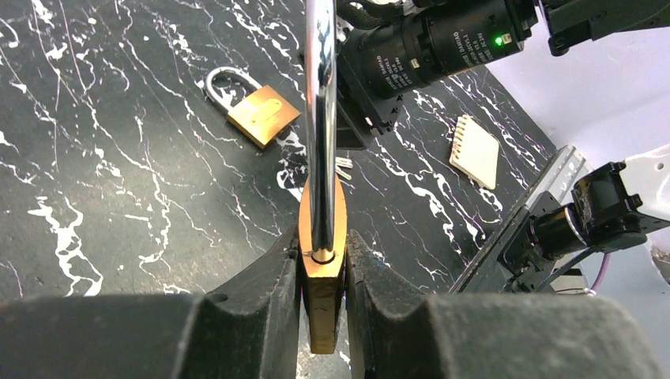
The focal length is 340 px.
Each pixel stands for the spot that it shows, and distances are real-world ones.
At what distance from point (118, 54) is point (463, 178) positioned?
0.442 m

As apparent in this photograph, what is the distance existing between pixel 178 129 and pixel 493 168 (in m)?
0.435

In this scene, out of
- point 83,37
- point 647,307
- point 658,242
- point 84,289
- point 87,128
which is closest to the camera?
point 84,289

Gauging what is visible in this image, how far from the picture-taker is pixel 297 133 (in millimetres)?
388

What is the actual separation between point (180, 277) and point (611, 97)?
0.728 meters

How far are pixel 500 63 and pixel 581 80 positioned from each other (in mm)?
142

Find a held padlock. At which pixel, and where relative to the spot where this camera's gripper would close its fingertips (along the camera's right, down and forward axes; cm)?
[322,296], offset (0.1, 1.4, -4.6)

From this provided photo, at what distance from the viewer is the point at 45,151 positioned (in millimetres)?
269

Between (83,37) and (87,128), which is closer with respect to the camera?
(87,128)

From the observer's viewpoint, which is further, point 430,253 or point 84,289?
point 430,253

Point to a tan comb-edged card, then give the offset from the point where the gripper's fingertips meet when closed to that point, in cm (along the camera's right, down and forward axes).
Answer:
(476, 150), offset (22.4, -8.1, 36.1)

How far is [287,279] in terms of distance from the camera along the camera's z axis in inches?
3.47

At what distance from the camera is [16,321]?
0.033 m

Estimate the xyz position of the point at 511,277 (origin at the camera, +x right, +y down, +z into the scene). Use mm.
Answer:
(236, 109, 438)

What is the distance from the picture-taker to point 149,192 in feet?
0.951

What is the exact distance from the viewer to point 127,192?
0.926 feet

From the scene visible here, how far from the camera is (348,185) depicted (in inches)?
15.22

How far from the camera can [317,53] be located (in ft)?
0.246

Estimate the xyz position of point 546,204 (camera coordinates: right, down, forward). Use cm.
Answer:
(34.4, 1.8, 53.5)
